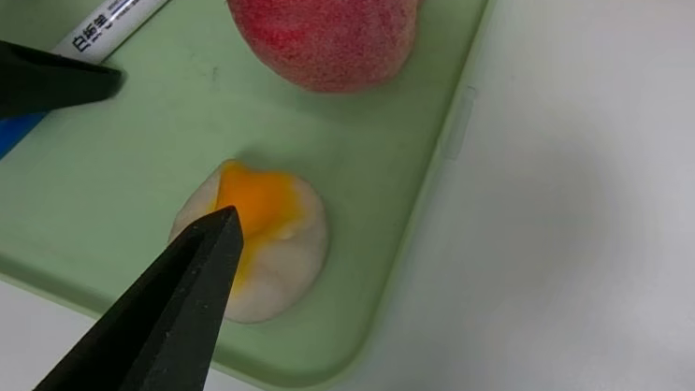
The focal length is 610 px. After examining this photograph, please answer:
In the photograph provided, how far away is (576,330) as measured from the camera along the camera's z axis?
22.0cm

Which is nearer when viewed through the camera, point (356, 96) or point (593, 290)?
point (593, 290)

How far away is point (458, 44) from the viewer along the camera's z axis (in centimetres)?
25.3

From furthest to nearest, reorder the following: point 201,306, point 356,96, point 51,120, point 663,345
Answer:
point 51,120
point 356,96
point 663,345
point 201,306

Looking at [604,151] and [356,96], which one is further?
[356,96]

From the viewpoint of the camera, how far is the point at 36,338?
0.912 feet

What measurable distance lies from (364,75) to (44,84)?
12.6 centimetres

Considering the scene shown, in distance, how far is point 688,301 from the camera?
21.2 cm

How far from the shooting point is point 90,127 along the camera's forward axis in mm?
289

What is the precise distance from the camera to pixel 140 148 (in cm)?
28.1

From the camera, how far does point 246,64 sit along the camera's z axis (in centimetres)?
27.5

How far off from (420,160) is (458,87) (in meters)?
0.033

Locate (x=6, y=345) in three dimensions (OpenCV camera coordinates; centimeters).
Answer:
(-15.0, 6.7, 28.1)

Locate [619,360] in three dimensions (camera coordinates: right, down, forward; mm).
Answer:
(103, 62, 214)

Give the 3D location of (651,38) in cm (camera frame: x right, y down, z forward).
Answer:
(12.1, -6.3, 23.4)

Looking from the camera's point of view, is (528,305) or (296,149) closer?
(528,305)

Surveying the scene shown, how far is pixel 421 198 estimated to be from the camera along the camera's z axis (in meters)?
0.241

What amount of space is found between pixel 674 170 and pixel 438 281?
101 millimetres

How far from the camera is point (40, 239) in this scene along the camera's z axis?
285 millimetres

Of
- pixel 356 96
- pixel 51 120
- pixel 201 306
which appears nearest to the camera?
pixel 201 306

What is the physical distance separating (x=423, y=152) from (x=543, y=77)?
0.189ft

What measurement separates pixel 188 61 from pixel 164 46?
1.4cm

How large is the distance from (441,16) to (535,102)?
5.4 cm
